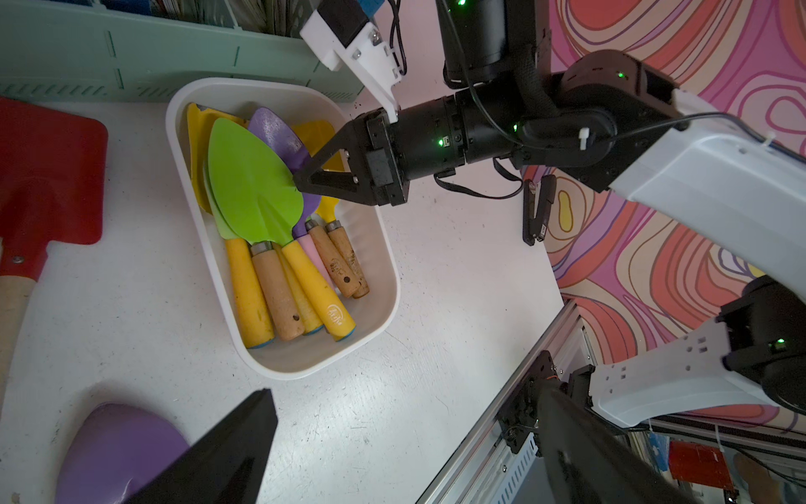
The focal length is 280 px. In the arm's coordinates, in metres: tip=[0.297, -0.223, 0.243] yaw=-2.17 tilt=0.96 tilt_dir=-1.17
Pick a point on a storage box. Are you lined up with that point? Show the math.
Storage box: at (305, 371)
Going straight down, the gripper lands at: (276, 369)
Offset right in the picture ≈ 0.024 m
Offset up in the picture ≈ -0.003 m
Picture right, in the arm's axes = (cos(yaw), sin(yaw)) = (cos(-2.17), sin(-2.17)) = (-0.564, -0.826)
Picture up, in the arm's axes = (-sin(yaw), cos(yaw)) = (0.826, -0.564)
Move = offset right × picture right + offset up × picture up = 0.024 × (-0.564, -0.826) + (-0.003) × (0.826, -0.564) = (-0.016, -0.018) m
Target = tip + move = (0.297, -0.223) + (-0.016, -0.018) = (0.281, -0.241) m
Length of the move = √((-0.016)² + (-0.018)²) = 0.024 m
Lined up (within 0.02 m)? 0.024 ≥ 0.02, so no
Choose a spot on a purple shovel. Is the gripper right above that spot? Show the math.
Purple shovel: at (113, 449)
Going straight down, the gripper lands at: (276, 369)
Offset right in the picture ≈ -0.088 m
Offset up in the picture ≈ -0.048 m
Picture right, in the arm's axes = (cos(yaw), sin(yaw)) = (cos(-2.17), sin(-2.17)) = (-0.564, -0.826)
Picture up, in the arm's axes = (-sin(yaw), cos(yaw)) = (0.826, -0.564)
Move = offset right × picture right + offset up × picture up = -0.088 × (-0.564, -0.826) + (-0.048) × (0.826, -0.564) = (0.010, 0.100) m
Target = tip + move = (0.297, -0.223) + (0.010, 0.100) = (0.307, -0.123) m
Length of the move = √(0.010² + 0.100²) = 0.100 m
Lined up (within 0.02 m)? 0.100 ≥ 0.02, so no
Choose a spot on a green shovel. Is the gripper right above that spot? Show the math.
Green shovel: at (252, 183)
Going straight down, the gripper lands at: (276, 369)
Offset right in the picture ≈ -0.034 m
Offset up in the picture ≈ 0.145 m
Picture right, in the arm's axes = (cos(yaw), sin(yaw)) = (cos(-2.17), sin(-2.17)) = (-0.564, -0.826)
Picture up, in the arm's axes = (-sin(yaw), cos(yaw)) = (0.826, -0.564)
Move = offset right × picture right + offset up × picture up = -0.034 × (-0.564, -0.826) + 0.145 × (0.826, -0.564) = (0.139, -0.054) m
Target = tip + move = (0.297, -0.223) + (0.139, -0.054) = (0.436, -0.277) m
Length of the move = √(0.139² + (-0.054)²) = 0.149 m
Lined up (within 0.02 m)? 0.149 ≥ 0.02, so no
